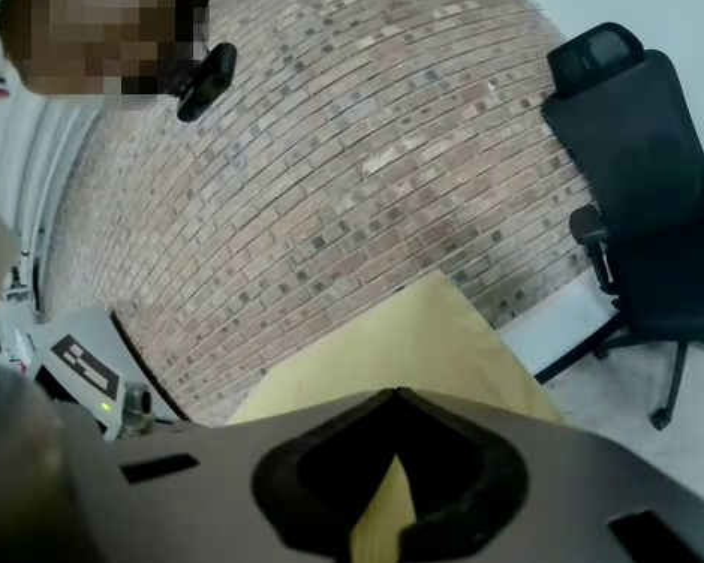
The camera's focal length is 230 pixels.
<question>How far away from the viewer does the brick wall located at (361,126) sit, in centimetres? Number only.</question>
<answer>65.0</answer>
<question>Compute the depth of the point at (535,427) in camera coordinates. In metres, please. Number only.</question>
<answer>0.056</answer>
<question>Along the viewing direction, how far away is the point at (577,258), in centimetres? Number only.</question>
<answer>59.8</answer>
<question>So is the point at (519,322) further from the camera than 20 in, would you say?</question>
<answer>yes</answer>
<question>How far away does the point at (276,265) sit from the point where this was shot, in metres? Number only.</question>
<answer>0.822</answer>
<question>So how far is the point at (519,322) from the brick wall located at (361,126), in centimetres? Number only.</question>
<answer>90.2</answer>
